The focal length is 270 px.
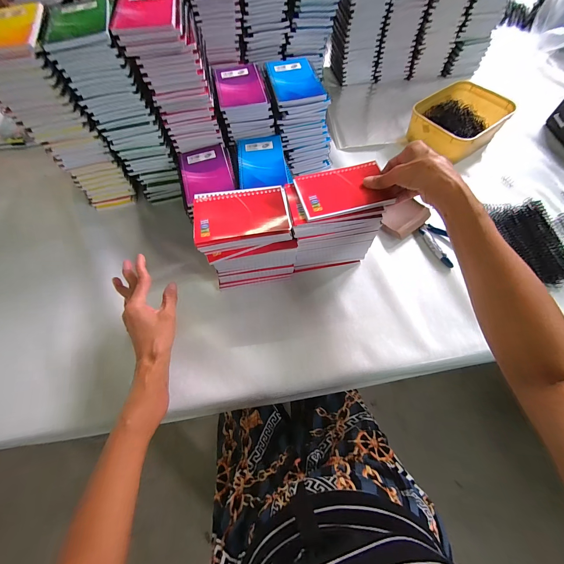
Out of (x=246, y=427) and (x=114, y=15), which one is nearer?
(x=114, y=15)

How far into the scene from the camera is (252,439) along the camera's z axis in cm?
50.6

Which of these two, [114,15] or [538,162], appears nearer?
[114,15]

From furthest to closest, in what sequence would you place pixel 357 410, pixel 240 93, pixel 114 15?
1. pixel 357 410
2. pixel 240 93
3. pixel 114 15

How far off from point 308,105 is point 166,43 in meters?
0.238

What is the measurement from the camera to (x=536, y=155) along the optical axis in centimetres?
62.5

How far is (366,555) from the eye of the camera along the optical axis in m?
0.222

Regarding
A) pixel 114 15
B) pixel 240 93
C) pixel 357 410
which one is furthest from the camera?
pixel 357 410

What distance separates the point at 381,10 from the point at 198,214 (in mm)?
699

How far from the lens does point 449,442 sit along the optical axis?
1.092 m

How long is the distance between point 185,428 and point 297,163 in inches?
45.00

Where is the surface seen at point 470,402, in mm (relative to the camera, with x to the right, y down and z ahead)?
(757, 486, 1080)

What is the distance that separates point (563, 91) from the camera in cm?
71.1

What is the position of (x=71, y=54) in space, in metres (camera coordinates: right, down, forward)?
(-0.285, -0.306, 0.362)

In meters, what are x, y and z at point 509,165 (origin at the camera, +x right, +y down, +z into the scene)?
(0.524, -0.268, 0.618)

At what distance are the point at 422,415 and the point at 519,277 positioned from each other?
112.1cm

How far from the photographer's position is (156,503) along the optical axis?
1.023 m

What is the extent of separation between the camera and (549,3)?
0.802 m

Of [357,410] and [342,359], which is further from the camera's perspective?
[357,410]

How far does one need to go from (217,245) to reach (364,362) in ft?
0.931

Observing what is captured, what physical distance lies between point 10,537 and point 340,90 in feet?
7.117

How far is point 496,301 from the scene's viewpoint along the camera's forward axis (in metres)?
0.279

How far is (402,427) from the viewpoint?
1.166 m
